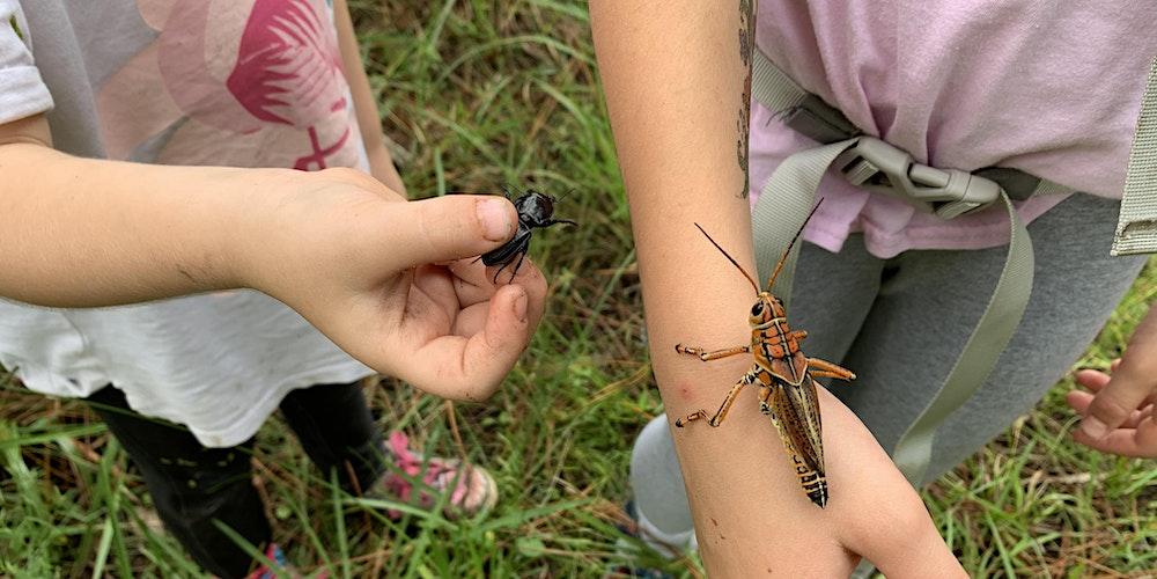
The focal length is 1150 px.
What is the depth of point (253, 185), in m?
0.403
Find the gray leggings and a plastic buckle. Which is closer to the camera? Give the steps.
Gray leggings: pixel (926, 339), depth ≈ 59.5 cm
Plastic buckle: pixel (915, 180), depth ≈ 50.4 cm
Depths: 50.4 < 59.5
Closer to the camera: plastic buckle
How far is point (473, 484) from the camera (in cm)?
77.5
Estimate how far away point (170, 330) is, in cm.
56.1
